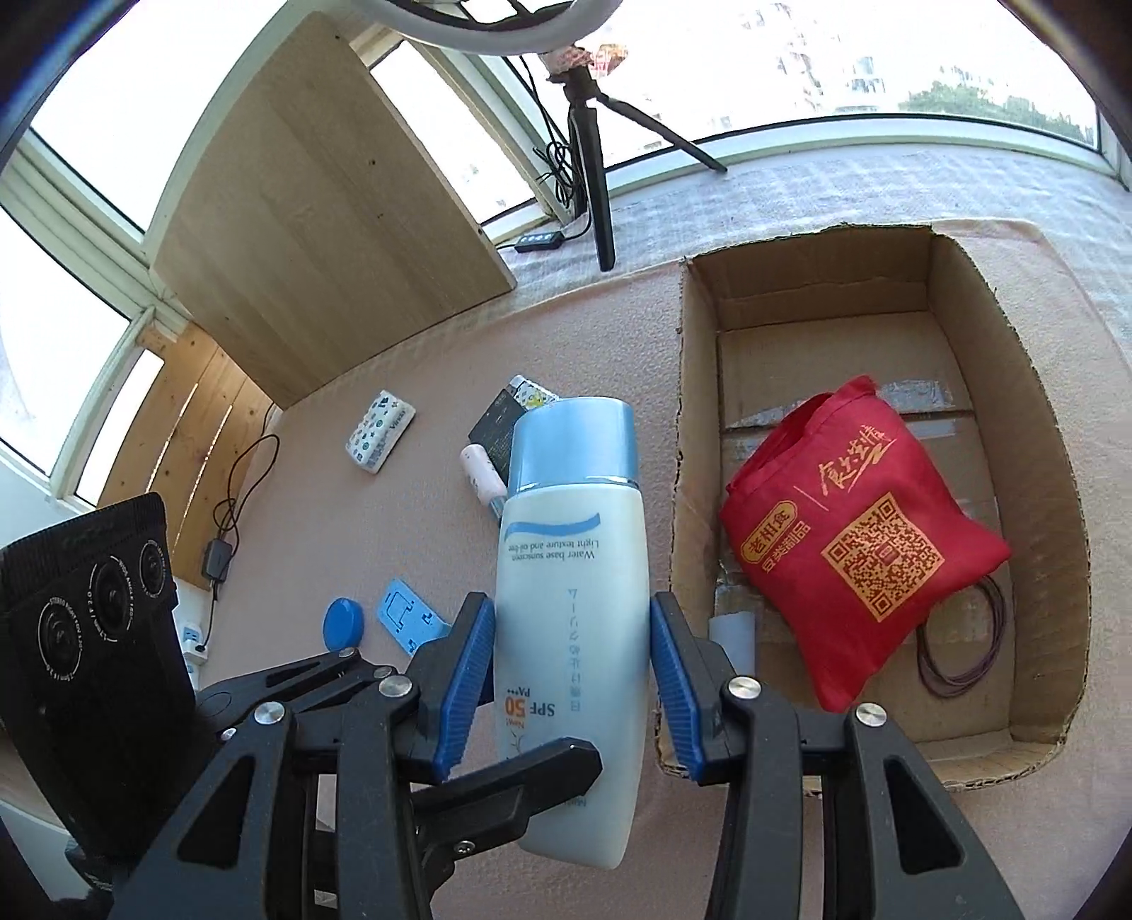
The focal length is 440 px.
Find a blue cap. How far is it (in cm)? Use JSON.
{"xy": [567, 442], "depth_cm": 12.1}
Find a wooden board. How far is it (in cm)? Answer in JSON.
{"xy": [316, 240], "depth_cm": 39.1}
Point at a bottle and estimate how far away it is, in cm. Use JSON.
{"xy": [572, 576], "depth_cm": 11.0}
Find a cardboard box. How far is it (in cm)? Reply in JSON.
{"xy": [787, 318], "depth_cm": 23.5}
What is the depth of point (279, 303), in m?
0.47
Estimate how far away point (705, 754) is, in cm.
6.4
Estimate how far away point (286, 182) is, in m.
0.32
